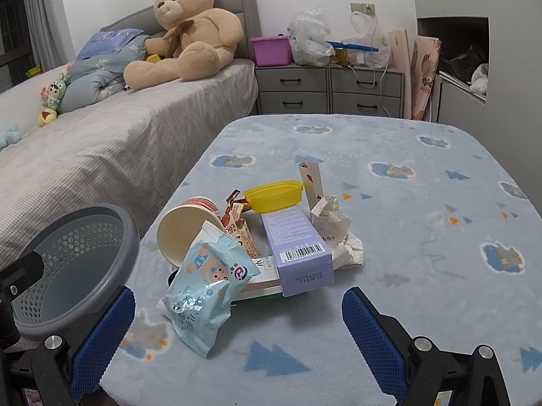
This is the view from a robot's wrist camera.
The true width of the lilac carton is 0.04 m.
The depth of the grey perforated plastic basket is 0.46 m.
In the comparison between the paper cup @ (181, 224) and the lilac carton, the closer to the camera is the lilac carton.
A gripper closing on the crinkly pale-blue wipes packet needs an opening of about 0.05 m.
